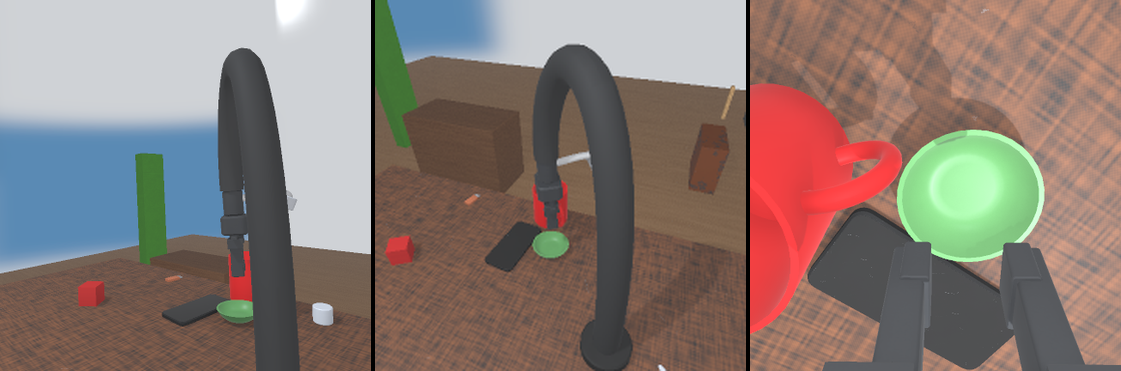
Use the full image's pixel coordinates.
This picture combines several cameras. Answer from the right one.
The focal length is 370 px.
**How far away from the viewer does the phone at (954,291) sit?**
Relative to the camera, the phone at (954,291) sits at a depth of 253 millimeters.

**What's the distance to point (968,243) from the camera position?**
Along the camera's viewing axis, point (968,243) is 232 millimeters out.

**Estimate the distance from the camera to the bowl at (970,195).**
The depth of the bowl at (970,195) is 228 millimeters.

**depth check: point (1074,274) vs point (921,82), which is farther**
Of point (1074,274) and point (921,82), the more remote from the camera is point (1074,274).

**What depth does the camera see point (960,197) at?**
In camera coordinates, point (960,197) has a depth of 228 millimeters.

**Checking: how far is point (840,224) from my camera right now?**
The z-distance from the camera to point (840,224) is 241 millimeters.

**depth from camera for point (1045,165)**
The z-distance from the camera to point (1045,165) is 224 millimeters.

